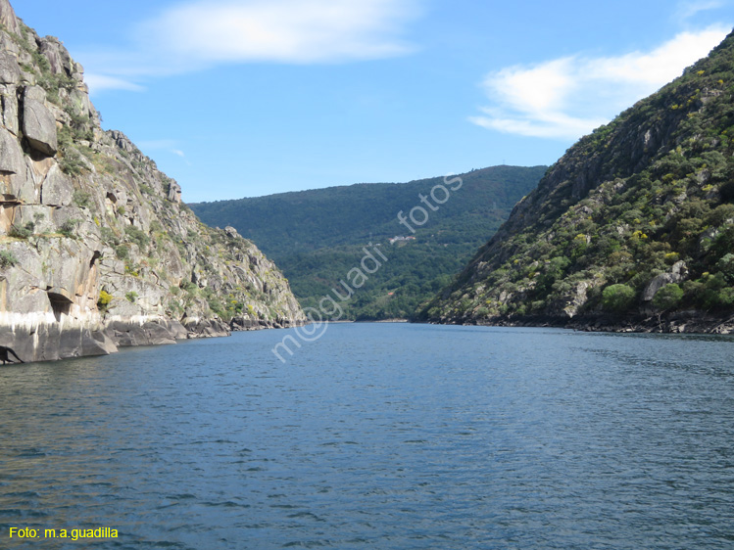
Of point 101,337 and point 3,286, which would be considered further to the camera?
point 101,337

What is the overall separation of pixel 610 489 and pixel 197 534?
40.9 feet

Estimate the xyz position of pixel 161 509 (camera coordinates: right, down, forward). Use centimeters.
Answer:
(-584, 666, 1675)

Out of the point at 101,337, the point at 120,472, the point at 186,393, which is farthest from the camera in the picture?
the point at 101,337

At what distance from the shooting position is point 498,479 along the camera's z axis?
64.3 ft

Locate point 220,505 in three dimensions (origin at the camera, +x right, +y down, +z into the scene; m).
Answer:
(-4.27, 6.70, 17.16)

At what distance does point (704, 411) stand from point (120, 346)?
70.6 m

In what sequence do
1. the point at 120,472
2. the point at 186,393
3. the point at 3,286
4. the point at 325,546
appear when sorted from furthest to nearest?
1. the point at 3,286
2. the point at 186,393
3. the point at 120,472
4. the point at 325,546

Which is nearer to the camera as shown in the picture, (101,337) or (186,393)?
(186,393)

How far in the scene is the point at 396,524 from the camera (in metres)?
15.9

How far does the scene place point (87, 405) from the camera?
31.6 metres

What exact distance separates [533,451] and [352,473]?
7567 mm

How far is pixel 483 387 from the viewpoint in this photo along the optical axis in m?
40.1

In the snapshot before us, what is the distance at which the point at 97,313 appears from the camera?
214 feet

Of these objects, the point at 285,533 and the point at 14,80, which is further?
the point at 14,80

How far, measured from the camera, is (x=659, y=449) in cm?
2294

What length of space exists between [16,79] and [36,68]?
941 inches

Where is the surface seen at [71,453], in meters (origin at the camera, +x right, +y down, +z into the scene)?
(-10.98, 6.63, 21.92)

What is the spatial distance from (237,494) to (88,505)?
4.16m

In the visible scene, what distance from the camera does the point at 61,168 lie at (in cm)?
6553

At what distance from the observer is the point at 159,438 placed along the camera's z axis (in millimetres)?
24960

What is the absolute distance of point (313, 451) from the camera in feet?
75.5

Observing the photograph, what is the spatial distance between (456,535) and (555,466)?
7441mm
